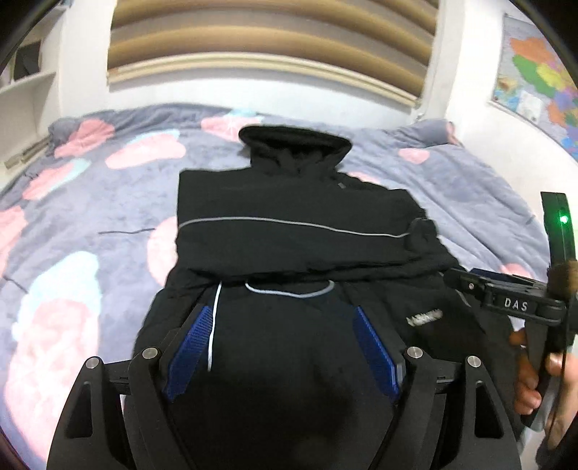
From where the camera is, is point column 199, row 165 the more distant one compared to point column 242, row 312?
Yep
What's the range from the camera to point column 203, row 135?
0.583 m
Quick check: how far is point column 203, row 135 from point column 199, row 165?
0.201 m
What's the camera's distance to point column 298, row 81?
0.704 m
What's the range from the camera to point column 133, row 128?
0.586 m
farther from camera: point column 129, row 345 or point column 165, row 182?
Point column 165, row 182
